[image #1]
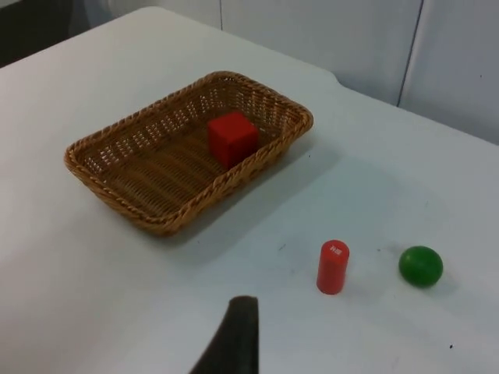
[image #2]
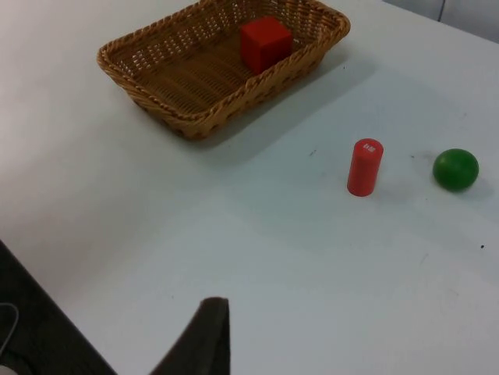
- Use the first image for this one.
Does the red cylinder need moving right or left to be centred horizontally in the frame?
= left
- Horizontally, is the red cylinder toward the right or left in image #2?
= right
